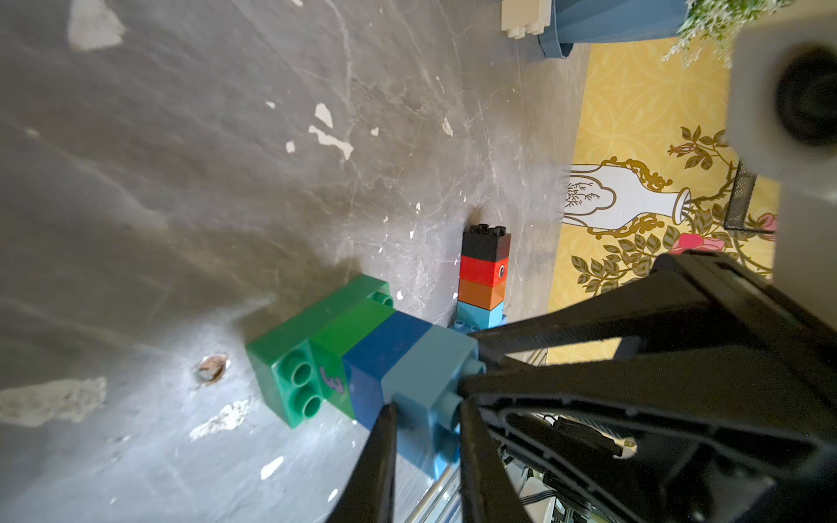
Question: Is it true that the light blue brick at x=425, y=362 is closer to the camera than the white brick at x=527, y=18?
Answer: Yes.

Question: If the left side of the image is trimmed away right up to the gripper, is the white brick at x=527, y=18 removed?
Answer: No.

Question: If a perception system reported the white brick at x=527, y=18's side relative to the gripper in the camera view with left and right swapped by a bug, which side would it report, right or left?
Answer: Left.

